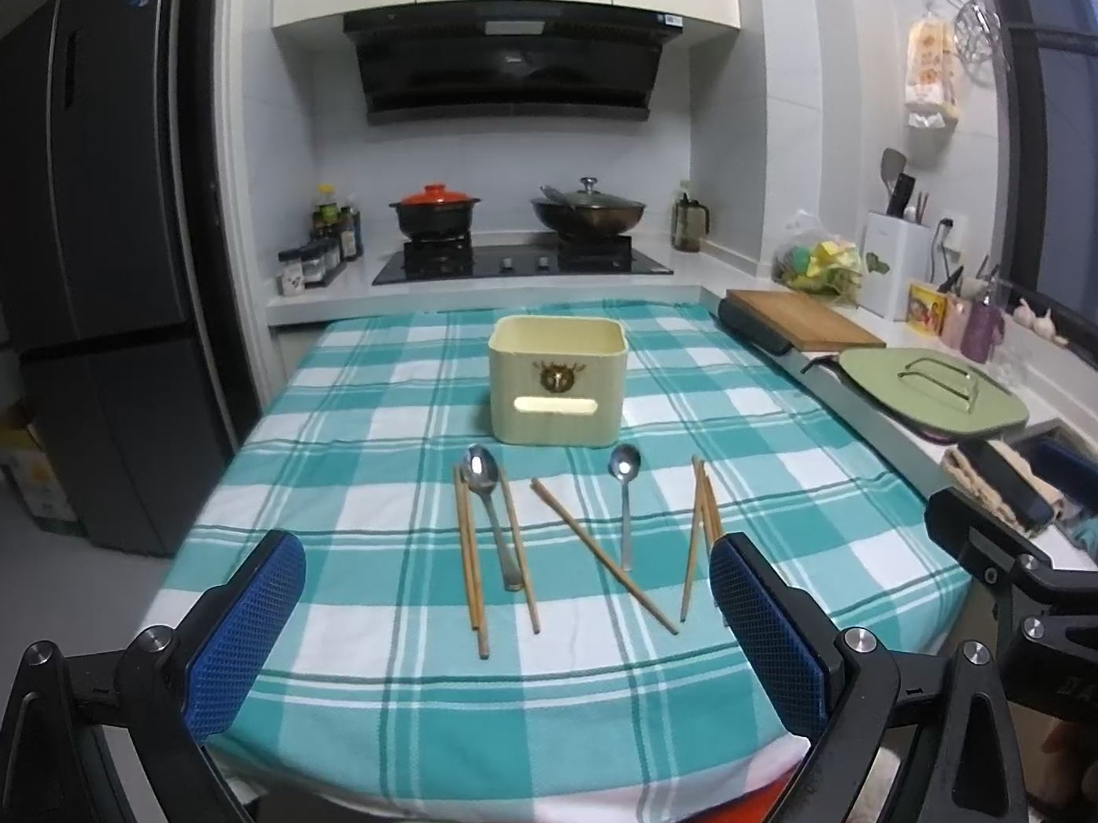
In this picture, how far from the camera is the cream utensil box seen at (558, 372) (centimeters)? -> 54.4
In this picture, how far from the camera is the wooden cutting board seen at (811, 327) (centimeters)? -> 73.3
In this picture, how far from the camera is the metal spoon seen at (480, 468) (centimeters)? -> 52.5
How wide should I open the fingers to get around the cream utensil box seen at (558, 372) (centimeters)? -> 15.5
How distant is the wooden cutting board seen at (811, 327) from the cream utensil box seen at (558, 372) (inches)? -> 20.9
